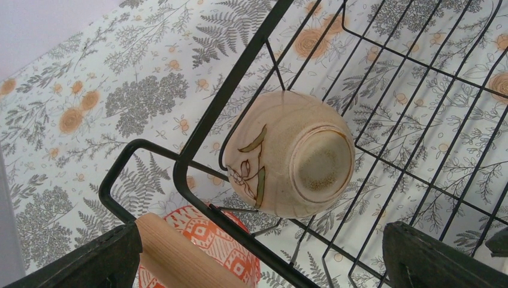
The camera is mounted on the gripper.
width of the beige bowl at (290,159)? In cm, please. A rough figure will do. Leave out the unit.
10
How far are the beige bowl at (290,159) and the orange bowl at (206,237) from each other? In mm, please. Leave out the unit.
152
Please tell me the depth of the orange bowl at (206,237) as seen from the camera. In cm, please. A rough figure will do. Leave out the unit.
28
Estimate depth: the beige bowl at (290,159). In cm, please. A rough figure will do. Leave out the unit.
19
